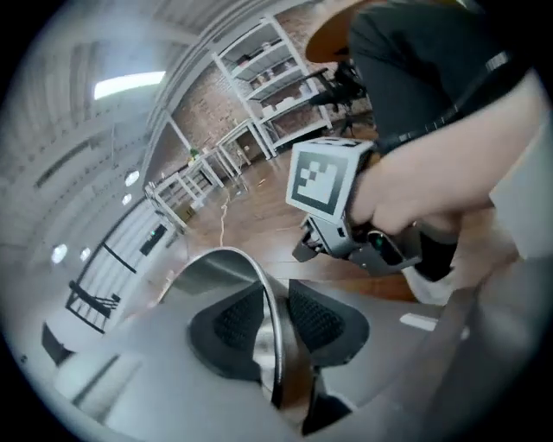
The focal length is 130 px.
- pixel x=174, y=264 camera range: 104 centimetres
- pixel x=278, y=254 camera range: 52 centimetres
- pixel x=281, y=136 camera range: 232 centimetres
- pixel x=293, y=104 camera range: 143 centimetres
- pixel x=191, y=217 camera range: 217 centimetres
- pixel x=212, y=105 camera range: 217 centimetres
